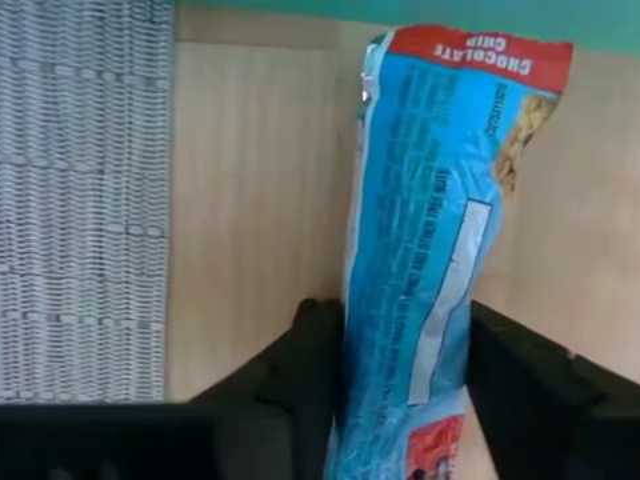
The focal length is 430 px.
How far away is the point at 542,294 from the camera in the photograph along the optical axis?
4.12 inches

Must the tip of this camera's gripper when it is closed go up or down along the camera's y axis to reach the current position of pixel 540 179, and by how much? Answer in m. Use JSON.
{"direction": "up", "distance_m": 0.034}

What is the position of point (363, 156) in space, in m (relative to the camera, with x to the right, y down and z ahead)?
(0.008, -0.015, 0.079)

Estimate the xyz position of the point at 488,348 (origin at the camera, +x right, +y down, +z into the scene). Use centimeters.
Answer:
(3.3, 2.2, 8.3)

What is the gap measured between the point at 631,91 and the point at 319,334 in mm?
94

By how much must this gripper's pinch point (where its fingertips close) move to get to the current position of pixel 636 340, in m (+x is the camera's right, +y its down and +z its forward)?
(0.065, 0.008, 0.000)

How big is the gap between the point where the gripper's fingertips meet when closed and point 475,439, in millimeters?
40

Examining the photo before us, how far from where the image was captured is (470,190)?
7.5 cm

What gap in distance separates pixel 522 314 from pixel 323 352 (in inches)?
2.25

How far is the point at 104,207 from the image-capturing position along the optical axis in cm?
9.7

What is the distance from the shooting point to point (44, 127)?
94 mm

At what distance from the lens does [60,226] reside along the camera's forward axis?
3.82 inches

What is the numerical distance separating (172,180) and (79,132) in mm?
21

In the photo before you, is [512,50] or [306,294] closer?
[512,50]

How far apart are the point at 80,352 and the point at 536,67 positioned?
111mm

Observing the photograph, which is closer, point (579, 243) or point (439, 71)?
point (439, 71)

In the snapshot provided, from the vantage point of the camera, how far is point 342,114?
96 mm

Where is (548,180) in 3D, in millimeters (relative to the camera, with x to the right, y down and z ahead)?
(56, -14, 100)

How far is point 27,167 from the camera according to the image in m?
0.095

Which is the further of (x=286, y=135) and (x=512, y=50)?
(x=286, y=135)

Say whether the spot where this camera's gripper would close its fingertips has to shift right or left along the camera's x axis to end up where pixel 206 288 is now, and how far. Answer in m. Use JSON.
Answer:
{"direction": "left", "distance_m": 0.046}

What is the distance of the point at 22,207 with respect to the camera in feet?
0.315

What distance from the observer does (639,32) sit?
9.6cm

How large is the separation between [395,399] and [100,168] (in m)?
0.078
